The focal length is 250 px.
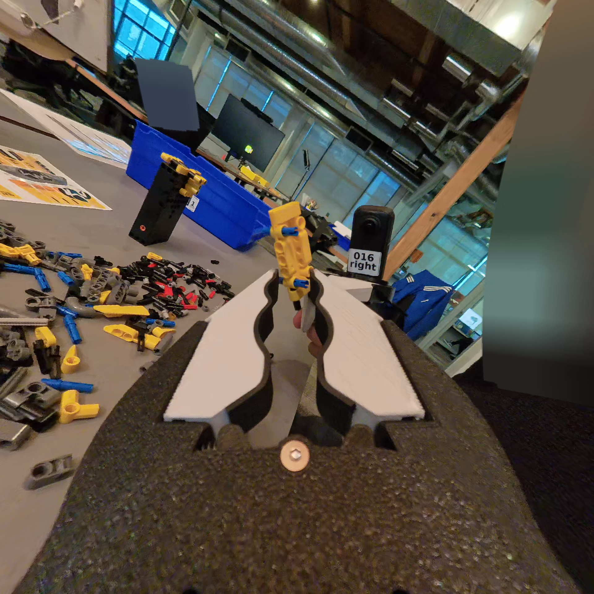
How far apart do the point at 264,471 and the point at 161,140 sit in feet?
1.964

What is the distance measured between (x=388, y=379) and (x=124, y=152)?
0.830 metres

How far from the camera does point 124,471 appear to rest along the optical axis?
0.053m

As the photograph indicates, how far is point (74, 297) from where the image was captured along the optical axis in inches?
7.42

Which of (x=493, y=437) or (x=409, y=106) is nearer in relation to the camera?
(x=493, y=437)

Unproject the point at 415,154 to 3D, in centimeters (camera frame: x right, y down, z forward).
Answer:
(219.0, -263.0, 460.1)

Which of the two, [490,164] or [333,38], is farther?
[333,38]

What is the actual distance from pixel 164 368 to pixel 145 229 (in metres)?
0.308

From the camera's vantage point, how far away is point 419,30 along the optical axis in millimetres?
2865

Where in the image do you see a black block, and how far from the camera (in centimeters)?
(164, 205), 31.0 centimeters

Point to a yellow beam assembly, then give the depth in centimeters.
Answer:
[290,250], 15.0 centimeters

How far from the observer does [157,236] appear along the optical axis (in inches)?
13.41

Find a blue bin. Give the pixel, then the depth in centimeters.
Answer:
[218,205], 50.9 centimeters

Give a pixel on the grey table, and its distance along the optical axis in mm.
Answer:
[106, 231], 300 mm

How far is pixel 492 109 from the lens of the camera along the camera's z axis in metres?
2.852

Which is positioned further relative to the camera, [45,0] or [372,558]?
[45,0]

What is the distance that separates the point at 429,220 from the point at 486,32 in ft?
4.516

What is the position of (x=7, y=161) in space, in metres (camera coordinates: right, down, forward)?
(-0.339, -0.159, 0.292)

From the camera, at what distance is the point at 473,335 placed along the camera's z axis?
430.7 cm

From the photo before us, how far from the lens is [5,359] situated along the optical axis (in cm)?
13.3

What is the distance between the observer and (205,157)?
258.5 centimetres
